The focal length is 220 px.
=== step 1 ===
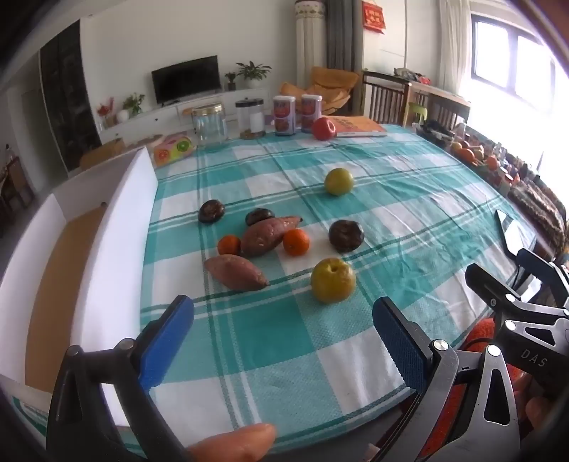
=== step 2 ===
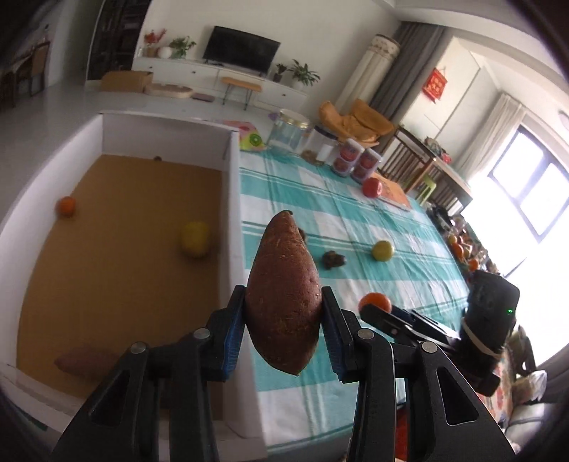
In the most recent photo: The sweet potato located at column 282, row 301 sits 9.6 cm from the camera.
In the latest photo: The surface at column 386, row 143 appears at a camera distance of 228.8 cm.
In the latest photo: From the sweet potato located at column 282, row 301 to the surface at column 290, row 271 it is 1.5 cm.
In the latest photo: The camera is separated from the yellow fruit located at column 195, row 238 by 26.5 cm.
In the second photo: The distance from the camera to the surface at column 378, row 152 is 241.9 cm.
